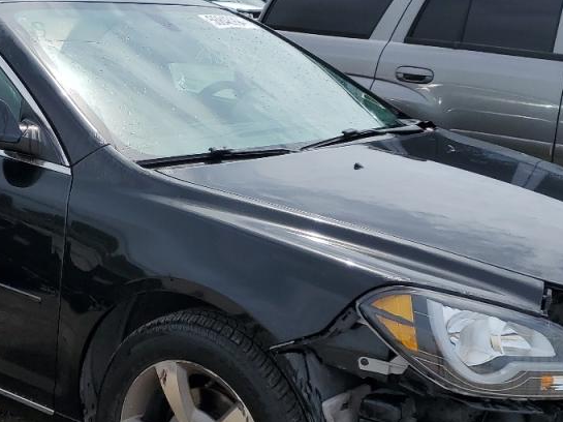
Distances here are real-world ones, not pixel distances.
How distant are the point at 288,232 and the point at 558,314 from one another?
702 millimetres

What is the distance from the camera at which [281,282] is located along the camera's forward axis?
2.74 meters

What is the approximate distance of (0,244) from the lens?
329 centimetres

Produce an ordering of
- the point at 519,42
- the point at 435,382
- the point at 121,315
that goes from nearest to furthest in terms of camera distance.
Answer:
the point at 435,382, the point at 121,315, the point at 519,42

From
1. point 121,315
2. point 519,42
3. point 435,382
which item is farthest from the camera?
point 519,42

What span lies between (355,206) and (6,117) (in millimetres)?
1087

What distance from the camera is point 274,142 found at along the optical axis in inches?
143

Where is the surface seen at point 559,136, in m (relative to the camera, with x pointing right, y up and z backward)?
(1.39, 0.38, -5.61)

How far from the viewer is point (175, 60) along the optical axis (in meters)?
3.80

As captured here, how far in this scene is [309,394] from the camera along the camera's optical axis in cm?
267

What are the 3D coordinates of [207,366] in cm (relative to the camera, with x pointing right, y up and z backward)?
(-20, -41, -281)

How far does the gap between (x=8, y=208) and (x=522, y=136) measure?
322cm

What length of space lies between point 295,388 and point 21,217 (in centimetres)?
110

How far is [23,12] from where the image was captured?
3620mm

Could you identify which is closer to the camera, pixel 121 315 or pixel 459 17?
pixel 121 315

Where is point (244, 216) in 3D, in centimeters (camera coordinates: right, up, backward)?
(-10, -2, -293)

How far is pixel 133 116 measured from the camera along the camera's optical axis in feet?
11.2

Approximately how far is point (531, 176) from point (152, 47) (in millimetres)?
1379

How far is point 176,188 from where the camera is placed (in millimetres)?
3067

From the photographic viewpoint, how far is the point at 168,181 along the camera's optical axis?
10.2 ft

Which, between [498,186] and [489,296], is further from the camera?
[498,186]

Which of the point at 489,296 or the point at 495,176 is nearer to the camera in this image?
the point at 489,296

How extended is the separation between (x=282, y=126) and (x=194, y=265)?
3.40ft
